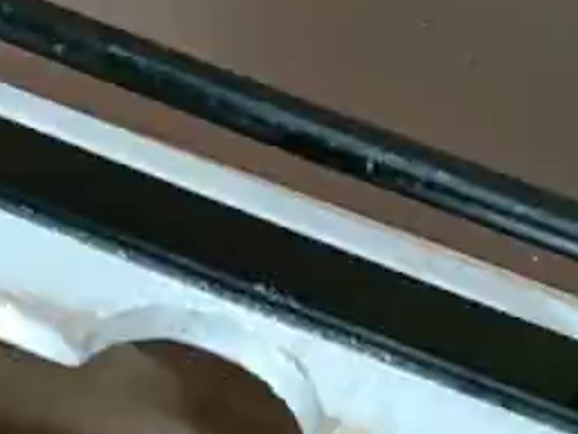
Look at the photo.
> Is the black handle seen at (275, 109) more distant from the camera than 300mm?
Nope
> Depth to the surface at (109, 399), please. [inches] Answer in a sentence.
The surface at (109, 399) has a depth from the camera of 7.8in.
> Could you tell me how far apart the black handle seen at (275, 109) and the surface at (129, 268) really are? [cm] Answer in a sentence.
The segment joining the black handle seen at (275, 109) and the surface at (129, 268) has a length of 3.9cm.
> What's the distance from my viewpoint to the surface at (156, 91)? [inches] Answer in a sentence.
The surface at (156, 91) has a depth from the camera of 5.8in.
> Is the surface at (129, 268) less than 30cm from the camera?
Yep
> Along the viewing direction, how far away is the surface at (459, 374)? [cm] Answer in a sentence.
The surface at (459, 374) is at a depth of 15.9cm.
